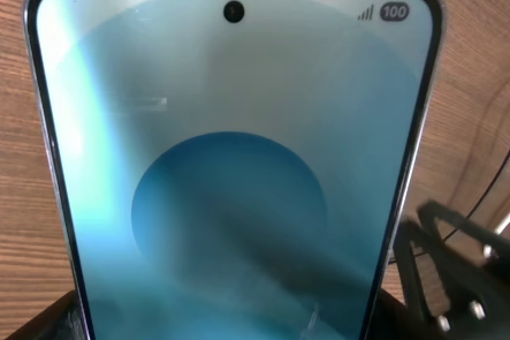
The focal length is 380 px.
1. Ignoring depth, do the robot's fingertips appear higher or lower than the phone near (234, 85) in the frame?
lower
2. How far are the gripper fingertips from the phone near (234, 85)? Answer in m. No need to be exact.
0.06 meters
